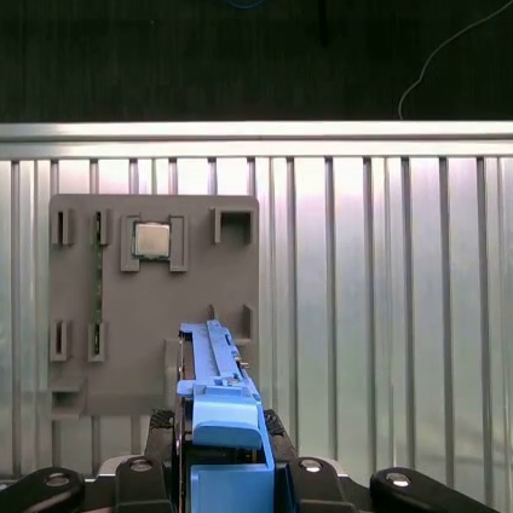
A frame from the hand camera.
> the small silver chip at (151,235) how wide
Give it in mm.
34mm
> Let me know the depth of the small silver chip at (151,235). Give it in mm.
458mm
